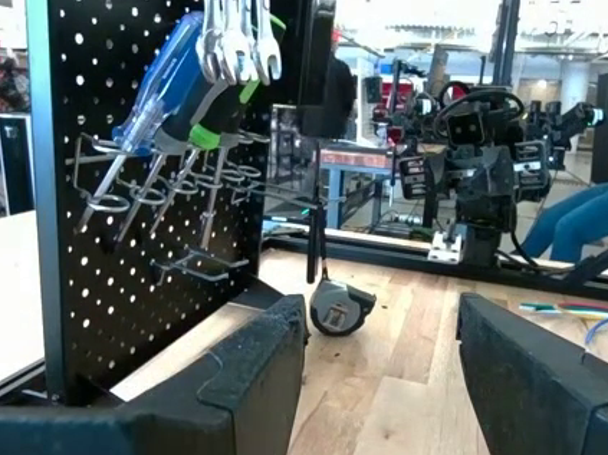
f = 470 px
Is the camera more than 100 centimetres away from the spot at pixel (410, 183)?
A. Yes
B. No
B.
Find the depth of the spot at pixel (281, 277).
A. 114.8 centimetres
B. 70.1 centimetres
B.
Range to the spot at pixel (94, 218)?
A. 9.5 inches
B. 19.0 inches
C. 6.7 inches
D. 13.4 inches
D.
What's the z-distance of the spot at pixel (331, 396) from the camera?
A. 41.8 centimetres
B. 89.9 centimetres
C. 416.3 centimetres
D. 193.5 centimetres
A.
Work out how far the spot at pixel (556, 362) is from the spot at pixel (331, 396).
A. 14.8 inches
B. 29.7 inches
A.
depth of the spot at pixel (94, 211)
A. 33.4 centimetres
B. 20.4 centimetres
A.
